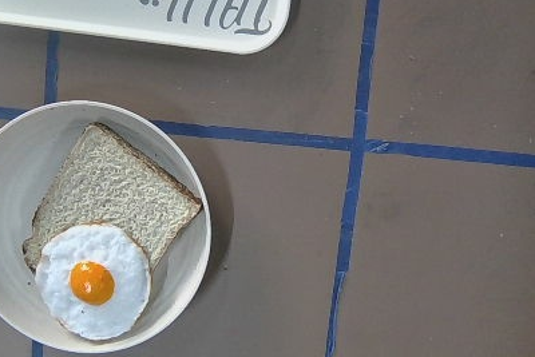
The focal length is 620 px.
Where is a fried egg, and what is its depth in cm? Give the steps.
Position in the image: (92, 276)
Edges: (51, 240), (137, 319)
Apparent span = sqrt((137 - 51)^2 + (319 - 240)^2) = 117 px
Physical span: about 9.1 cm
Distance from the camera = focal length * physical span / apparent span = 620 * 9.1 / 117 = 48.2 cm
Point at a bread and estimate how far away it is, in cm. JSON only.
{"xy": [107, 182], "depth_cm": 48.1}
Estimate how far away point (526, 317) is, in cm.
48.9
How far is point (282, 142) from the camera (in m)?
0.486
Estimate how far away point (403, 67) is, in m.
0.471
